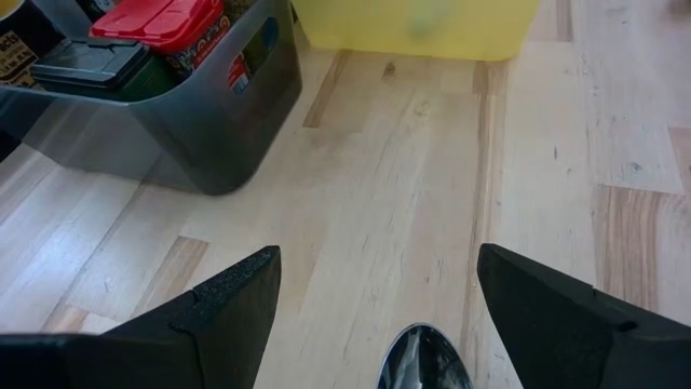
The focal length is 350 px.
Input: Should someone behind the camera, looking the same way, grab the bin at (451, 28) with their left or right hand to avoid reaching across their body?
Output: right
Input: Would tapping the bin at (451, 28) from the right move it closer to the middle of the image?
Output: yes
